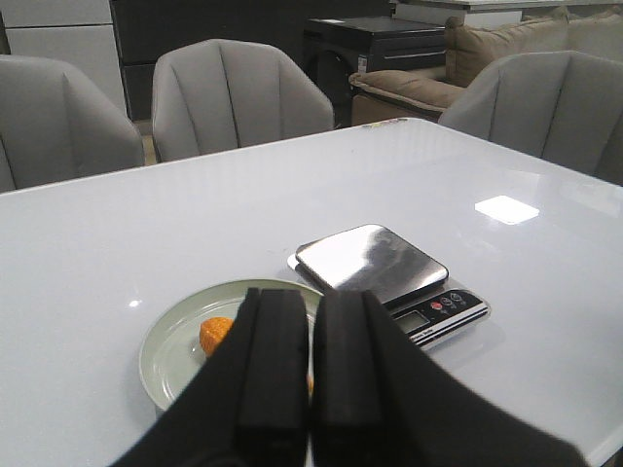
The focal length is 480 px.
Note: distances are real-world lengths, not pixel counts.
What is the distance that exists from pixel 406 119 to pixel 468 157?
26.9 centimetres

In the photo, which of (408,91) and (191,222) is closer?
(191,222)

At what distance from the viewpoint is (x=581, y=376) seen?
1.484 feet

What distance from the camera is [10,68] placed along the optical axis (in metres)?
1.007

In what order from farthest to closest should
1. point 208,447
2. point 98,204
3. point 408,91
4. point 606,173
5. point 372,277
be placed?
1. point 408,91
2. point 606,173
3. point 98,204
4. point 372,277
5. point 208,447

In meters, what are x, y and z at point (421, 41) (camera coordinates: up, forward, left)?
(0.764, 2.149, -0.491)

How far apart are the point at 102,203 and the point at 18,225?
117 mm

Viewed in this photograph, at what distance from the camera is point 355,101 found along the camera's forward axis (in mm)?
2066

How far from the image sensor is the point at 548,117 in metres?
1.191

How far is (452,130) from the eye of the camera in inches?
43.74

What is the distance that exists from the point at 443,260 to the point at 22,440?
48.5cm

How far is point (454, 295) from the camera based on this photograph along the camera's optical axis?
520mm

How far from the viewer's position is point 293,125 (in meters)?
1.297

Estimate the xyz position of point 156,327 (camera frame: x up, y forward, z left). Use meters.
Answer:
(-0.111, 0.461, 0.150)

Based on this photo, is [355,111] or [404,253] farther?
[355,111]

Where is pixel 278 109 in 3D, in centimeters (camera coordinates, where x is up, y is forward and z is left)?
(27.9, 129.9, 9.1)

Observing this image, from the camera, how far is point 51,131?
1.038 meters

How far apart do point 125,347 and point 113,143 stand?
68.3 centimetres

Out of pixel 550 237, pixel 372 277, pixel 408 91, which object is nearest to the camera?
pixel 372 277

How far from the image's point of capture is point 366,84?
6.543ft

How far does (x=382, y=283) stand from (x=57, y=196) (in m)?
0.567

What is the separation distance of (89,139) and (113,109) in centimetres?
8.4

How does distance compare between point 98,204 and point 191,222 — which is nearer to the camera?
point 191,222
